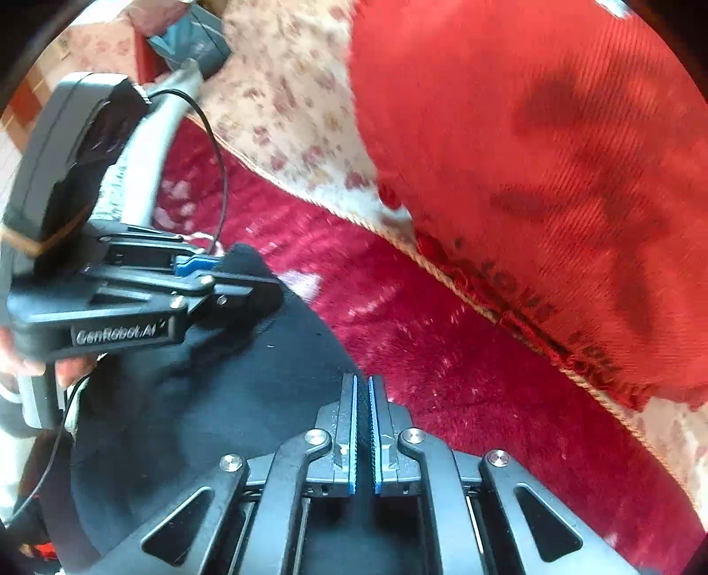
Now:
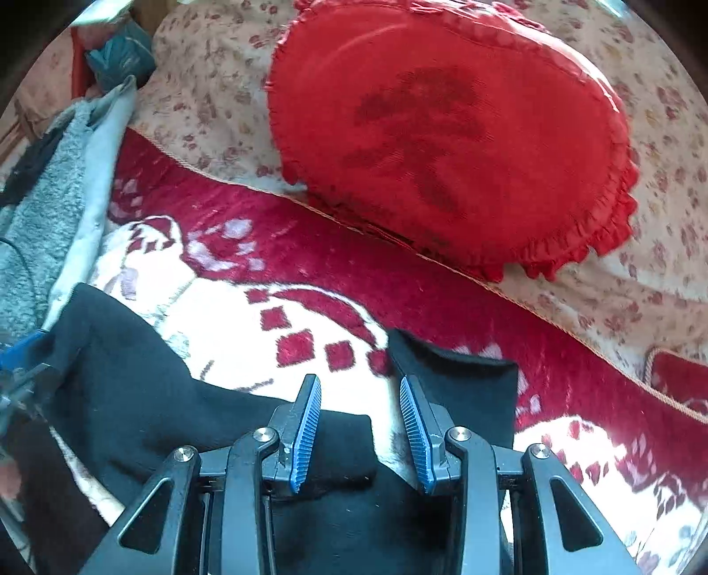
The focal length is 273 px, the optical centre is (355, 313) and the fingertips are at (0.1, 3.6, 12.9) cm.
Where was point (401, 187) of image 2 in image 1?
[578, 271]
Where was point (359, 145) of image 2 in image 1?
[519, 174]
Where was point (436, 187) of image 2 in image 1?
[637, 289]
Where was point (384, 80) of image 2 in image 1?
[578, 58]
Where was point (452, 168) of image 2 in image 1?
[673, 265]
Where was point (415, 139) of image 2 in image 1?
[625, 192]
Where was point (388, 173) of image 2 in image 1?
[565, 239]
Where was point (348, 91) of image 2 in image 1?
[503, 66]
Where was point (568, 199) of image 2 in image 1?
out of view
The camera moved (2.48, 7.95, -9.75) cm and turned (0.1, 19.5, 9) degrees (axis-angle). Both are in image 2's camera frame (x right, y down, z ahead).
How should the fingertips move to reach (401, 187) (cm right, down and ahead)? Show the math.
Same point in image 1: (578, 271)
Lens distortion: noticeable, but triangulation still works here
With the camera's turn undone = (578, 271) rotated by (-0.1, -19.5, -9) degrees = (446, 257)
Parallax in y = 257 − 187 = 70 px
Pixels from centre = 257 − 313 = -56 px
Depth = (focal length × move down − pixels from centre × move ahead) ÷ parallax = (273 × 7.95 − (-56) × (-9.75)) ÷ 70 = (2170.35 − 546) ÷ 70 = 1624.35 ÷ 70 = 23.2 cm
Right of the camera ≈ 4.2 cm
Down from the camera ≈ -11.8 cm
Offset = (right, down, depth) − fingertips = (4.2, -11.8, 23.2) − (0.1, 3.6, 12.9) = (4.1, -15.4, 10.3) cm
Is that point where the fingertips would close? no
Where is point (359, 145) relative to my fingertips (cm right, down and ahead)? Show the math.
Same point in image 1: (519, 174)
Lens distortion: too large to triangulate
Depth ≈ 20.8 cm
Right of the camera ≈ 0.4 cm
Down from the camera ≈ -14.8 cm
Offset = (right, down, depth) − fingertips = (0.4, -14.8, 20.8) − (0.1, 3.6, 12.9) = (0.3, -18.4, 7.9) cm
Is that point where the fingertips would close? no
